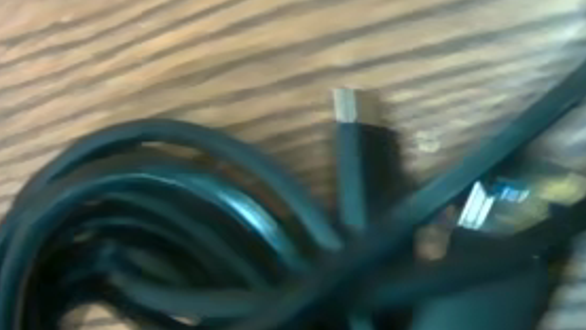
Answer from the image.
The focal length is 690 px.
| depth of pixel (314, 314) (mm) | 98 |
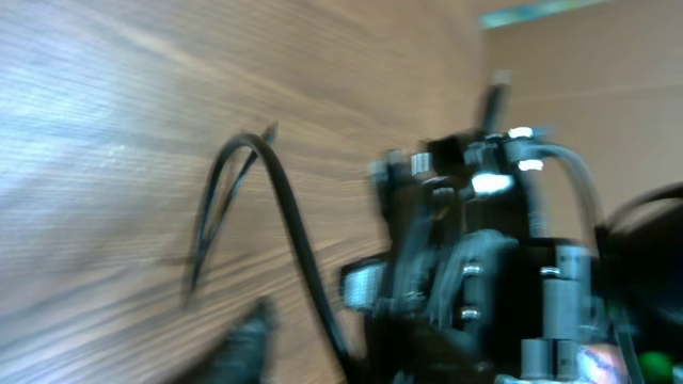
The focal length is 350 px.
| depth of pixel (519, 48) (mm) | 919 |
